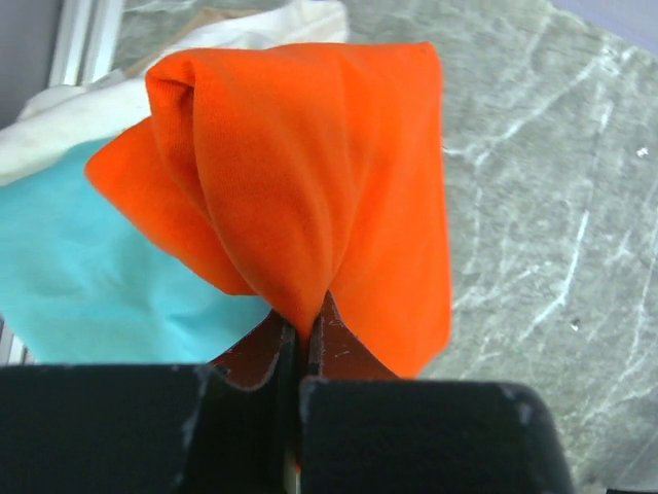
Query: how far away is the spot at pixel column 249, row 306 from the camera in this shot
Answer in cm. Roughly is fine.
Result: 27 centimetres
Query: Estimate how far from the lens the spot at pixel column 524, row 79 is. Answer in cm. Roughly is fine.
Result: 37 centimetres
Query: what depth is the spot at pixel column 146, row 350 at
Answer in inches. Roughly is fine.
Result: 10 inches
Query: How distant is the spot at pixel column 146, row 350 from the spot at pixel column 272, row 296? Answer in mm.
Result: 183 millimetres
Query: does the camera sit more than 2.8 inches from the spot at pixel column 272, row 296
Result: yes
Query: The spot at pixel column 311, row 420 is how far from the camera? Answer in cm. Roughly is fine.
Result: 3 centimetres
